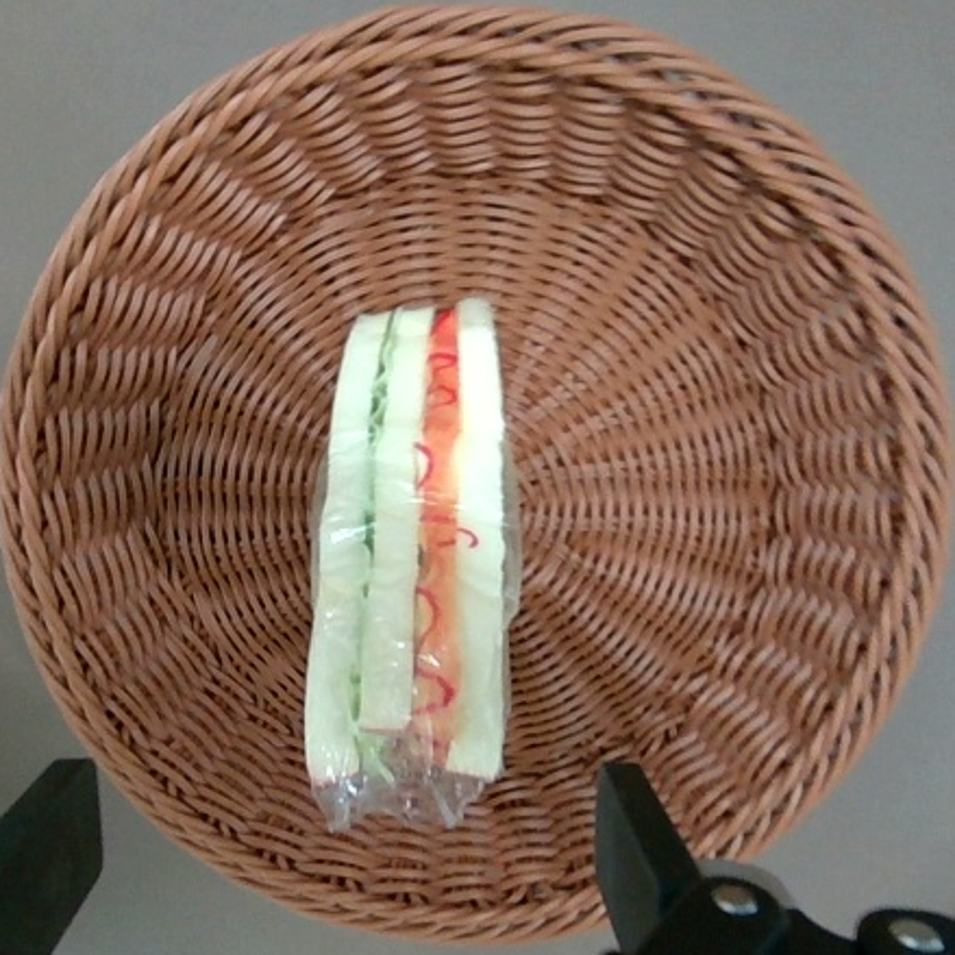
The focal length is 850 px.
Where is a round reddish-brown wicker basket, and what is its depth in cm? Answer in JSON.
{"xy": [723, 379], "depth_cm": 28.8}
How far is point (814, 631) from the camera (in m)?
0.28
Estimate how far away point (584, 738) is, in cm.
31.5
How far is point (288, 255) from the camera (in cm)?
28.8
